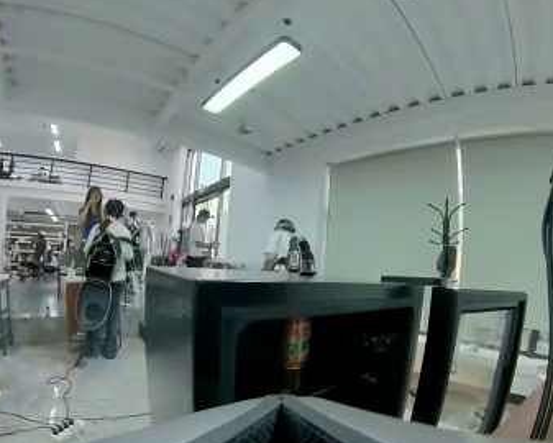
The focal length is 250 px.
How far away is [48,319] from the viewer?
2.098 m

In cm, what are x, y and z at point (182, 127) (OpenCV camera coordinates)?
(-122.7, -129.3, 321.8)

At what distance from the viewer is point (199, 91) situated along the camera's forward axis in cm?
259.5

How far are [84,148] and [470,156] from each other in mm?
5931

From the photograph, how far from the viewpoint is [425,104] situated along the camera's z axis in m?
2.435

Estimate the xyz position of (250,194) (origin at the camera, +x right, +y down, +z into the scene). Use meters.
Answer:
(-0.464, -0.488, 4.455)

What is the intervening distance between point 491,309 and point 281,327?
0.398m

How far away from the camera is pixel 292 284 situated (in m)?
0.198

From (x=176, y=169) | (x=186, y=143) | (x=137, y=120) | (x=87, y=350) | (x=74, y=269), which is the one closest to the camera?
(x=87, y=350)

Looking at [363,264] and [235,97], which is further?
[363,264]

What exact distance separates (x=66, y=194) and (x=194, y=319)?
553.0 centimetres

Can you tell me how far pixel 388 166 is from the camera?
2940 millimetres

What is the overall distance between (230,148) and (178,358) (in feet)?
12.422

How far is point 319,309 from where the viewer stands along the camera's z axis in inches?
8.31

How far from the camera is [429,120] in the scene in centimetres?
242.9

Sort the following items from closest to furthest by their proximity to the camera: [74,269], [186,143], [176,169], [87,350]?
[87,350], [74,269], [186,143], [176,169]

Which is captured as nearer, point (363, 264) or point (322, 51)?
point (322, 51)

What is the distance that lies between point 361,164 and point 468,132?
132.1cm

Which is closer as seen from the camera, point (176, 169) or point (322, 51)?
point (322, 51)

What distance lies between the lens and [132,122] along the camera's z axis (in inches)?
112.81

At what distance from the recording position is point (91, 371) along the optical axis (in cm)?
163.6

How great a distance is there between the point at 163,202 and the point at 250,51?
3.666 meters

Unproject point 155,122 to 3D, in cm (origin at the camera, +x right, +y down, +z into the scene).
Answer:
(-152.5, -131.9, 300.2)
